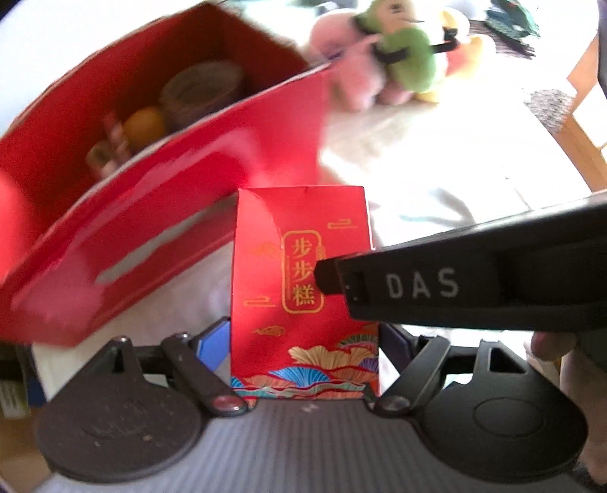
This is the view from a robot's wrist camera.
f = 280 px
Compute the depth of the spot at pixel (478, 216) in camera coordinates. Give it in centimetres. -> 25.1 centimetres
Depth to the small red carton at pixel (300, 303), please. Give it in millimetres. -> 137 millimetres
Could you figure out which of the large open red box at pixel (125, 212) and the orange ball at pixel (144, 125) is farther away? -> the orange ball
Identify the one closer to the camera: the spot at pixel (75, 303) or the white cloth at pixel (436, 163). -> the spot at pixel (75, 303)
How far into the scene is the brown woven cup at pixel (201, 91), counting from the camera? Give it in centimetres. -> 26.2 centimetres
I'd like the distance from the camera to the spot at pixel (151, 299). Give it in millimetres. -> 211 millimetres
